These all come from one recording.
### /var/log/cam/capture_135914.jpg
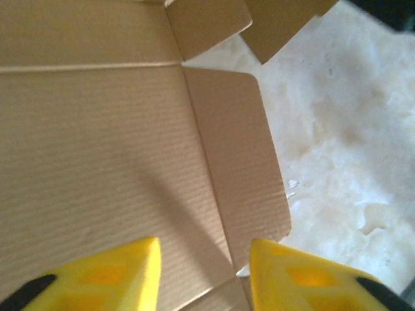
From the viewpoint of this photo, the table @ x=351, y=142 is 24 centimetres away.
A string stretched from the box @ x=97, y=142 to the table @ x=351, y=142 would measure 22 centimetres.
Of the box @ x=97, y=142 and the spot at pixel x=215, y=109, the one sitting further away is the spot at pixel x=215, y=109.
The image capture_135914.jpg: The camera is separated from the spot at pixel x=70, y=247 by 14 centimetres.
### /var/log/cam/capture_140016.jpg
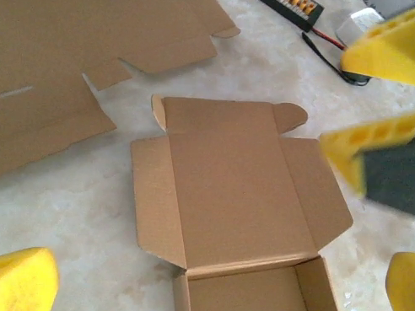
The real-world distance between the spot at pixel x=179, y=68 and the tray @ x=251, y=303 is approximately 31 centimetres.
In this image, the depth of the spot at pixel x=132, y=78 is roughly 43 centimetres.
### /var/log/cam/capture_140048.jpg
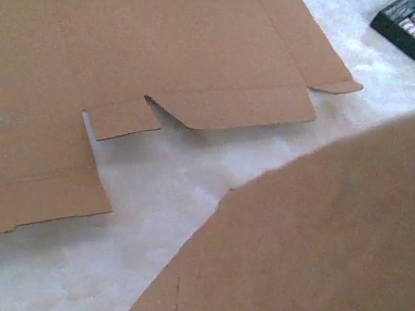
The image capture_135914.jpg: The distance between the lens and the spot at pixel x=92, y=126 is 16 centimetres.
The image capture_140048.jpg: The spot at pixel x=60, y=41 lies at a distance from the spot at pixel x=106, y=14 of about 5 centimetres.
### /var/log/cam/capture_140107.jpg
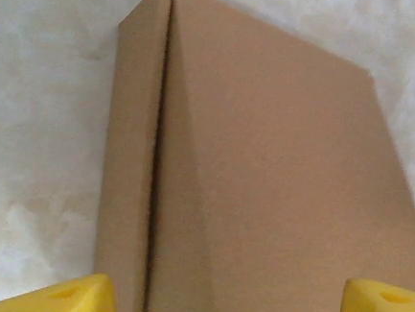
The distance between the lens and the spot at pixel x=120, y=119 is 18 centimetres.
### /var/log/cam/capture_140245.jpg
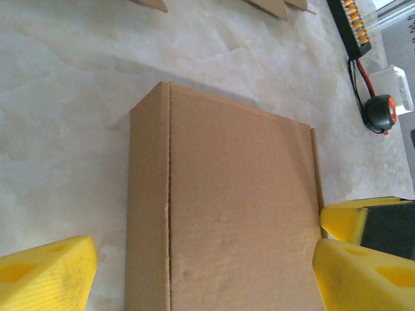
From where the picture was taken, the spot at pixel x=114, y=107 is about 17 centimetres away.
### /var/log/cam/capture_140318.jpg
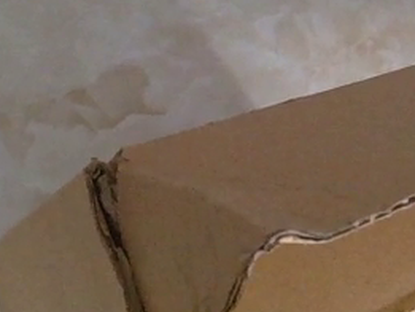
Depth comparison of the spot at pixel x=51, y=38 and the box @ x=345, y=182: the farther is the spot at pixel x=51, y=38.
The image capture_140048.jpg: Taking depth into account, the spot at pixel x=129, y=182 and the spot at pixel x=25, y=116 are 9 centimetres apart.
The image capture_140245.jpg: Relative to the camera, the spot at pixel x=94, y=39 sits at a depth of 17 centimetres.
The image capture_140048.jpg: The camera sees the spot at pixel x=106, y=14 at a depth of 38 centimetres.
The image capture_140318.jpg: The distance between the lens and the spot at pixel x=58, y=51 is 27 centimetres.
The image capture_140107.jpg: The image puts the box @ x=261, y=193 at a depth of 14 centimetres.
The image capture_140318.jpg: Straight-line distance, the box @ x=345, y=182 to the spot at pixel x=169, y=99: 20 centimetres.
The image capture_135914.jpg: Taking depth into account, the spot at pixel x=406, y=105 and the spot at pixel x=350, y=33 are 10 centimetres apart.
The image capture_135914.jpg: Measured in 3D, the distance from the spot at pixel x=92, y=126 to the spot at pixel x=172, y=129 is 5 centimetres.
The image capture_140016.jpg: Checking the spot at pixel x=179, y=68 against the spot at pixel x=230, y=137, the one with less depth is the spot at pixel x=230, y=137.
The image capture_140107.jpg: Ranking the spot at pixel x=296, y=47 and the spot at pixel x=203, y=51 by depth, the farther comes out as the spot at pixel x=296, y=47.
